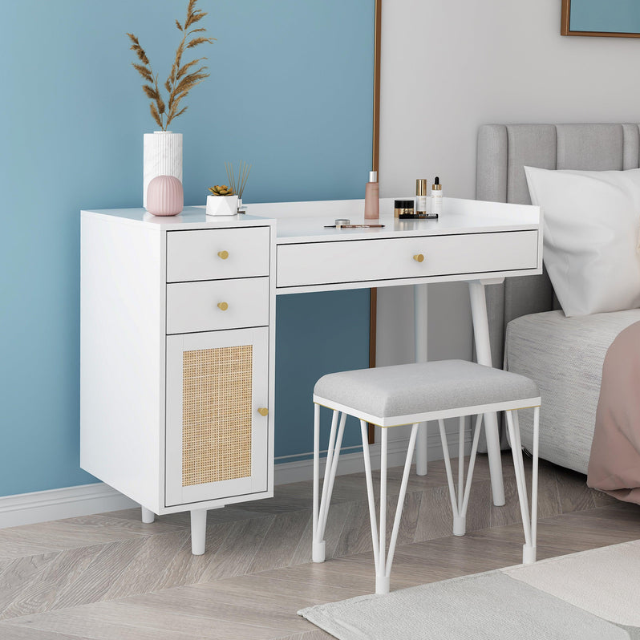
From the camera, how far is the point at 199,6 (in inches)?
103

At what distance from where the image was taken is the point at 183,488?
2.25m

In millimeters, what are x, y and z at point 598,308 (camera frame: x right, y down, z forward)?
(859, -36, 3016)

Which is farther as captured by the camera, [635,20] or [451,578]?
[635,20]

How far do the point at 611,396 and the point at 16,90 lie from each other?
1.73 meters

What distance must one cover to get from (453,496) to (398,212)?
797 millimetres

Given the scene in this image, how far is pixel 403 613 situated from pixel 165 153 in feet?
4.06

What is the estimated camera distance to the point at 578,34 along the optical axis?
327 centimetres

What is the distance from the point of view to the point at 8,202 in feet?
7.99

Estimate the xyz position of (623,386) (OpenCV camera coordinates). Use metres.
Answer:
(0.81, 0.18, 2.60)

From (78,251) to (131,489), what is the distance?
0.64 meters

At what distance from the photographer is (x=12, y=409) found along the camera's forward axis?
8.24 feet

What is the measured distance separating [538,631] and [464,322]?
1368 mm

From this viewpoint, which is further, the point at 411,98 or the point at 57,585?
the point at 411,98

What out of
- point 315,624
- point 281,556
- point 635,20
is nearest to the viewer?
point 315,624

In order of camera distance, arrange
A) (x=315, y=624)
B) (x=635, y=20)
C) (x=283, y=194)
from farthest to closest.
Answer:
(x=635, y=20)
(x=283, y=194)
(x=315, y=624)

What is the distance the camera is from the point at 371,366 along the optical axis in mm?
3070

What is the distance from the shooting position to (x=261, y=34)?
8.91 feet

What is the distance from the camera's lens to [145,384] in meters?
2.24

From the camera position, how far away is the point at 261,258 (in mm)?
2252

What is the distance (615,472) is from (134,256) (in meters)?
1.38

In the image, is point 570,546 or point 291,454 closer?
point 570,546

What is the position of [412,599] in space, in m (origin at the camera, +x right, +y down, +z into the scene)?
(0.20, 0.60, 2.12)
